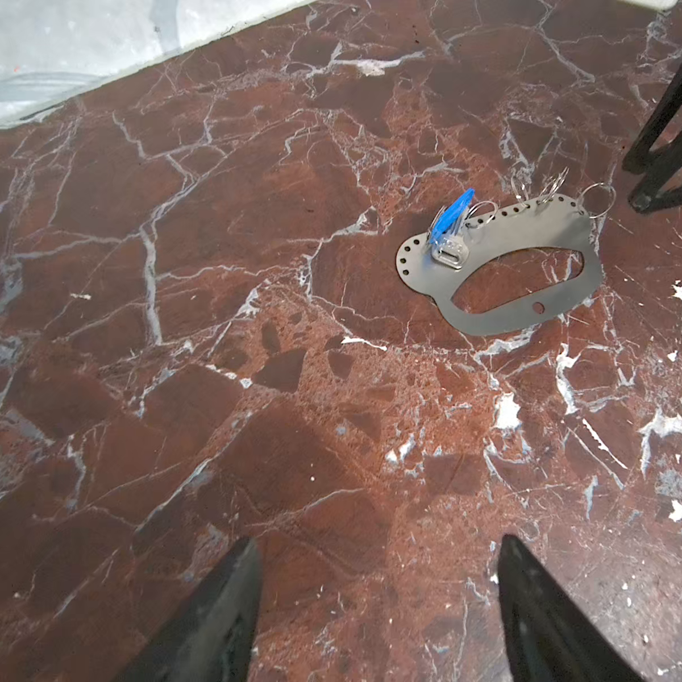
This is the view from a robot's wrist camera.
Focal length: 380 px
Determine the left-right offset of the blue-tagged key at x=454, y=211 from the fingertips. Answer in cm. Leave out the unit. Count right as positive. +5.5
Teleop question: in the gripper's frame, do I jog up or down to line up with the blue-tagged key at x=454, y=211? up
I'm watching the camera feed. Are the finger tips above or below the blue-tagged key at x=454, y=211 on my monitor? below
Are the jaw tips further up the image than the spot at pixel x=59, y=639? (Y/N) Y
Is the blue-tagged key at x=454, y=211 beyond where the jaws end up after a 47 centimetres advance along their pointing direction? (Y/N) N
